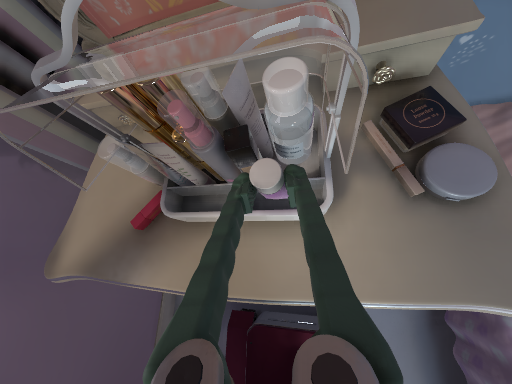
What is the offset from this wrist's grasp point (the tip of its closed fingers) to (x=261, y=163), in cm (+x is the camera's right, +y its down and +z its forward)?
(-0.8, -1.5, -1.5)

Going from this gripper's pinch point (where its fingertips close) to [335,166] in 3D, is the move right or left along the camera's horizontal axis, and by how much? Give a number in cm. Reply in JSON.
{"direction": "right", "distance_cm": 11.5}

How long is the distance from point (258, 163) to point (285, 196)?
0.057 m

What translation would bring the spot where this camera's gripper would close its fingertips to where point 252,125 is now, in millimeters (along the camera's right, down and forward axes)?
(-17, -75, 64)

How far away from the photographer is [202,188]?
302 mm

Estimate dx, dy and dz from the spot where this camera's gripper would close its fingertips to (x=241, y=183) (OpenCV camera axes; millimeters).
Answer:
(-25, 2, -14)

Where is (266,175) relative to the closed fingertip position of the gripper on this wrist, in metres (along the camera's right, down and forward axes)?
(-0.004, -0.005, -0.019)

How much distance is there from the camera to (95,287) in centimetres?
67.2

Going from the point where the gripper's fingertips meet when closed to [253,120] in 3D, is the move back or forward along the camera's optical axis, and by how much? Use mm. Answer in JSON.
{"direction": "forward", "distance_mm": 61}

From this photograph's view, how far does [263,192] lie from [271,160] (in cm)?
2.9

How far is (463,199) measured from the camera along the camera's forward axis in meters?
0.240

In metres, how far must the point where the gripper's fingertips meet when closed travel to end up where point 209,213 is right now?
0.136

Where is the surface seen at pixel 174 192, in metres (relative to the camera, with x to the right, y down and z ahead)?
(-0.142, 0.001, 0.327)

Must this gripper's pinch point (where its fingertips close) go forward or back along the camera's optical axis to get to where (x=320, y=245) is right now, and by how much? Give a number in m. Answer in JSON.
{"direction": "back", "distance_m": 0.094}

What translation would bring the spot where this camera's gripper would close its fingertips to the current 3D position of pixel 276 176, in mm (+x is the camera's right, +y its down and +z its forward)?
(4, -3, -21)

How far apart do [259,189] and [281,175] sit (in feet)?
0.071

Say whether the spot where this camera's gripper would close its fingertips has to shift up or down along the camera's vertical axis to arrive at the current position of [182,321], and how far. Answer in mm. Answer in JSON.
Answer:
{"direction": "down", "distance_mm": 51}

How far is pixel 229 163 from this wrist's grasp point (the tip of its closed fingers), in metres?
0.089

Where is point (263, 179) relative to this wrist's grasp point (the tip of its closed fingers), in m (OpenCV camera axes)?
(-0.006, -0.001, -0.019)

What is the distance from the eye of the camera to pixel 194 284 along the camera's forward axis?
2.90 inches
